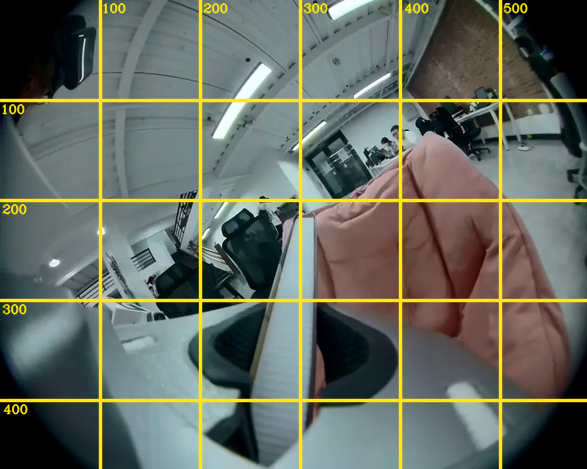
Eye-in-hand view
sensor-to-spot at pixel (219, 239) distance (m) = 4.89
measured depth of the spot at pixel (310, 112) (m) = 2.94
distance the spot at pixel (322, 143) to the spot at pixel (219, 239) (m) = 5.31
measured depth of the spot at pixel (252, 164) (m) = 3.72
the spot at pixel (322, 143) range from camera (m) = 4.54
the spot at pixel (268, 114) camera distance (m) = 2.30
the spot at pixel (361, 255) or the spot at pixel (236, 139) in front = spot at pixel (361, 255)
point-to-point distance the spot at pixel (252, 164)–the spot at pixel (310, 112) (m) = 2.18
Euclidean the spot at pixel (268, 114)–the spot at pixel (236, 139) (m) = 0.86
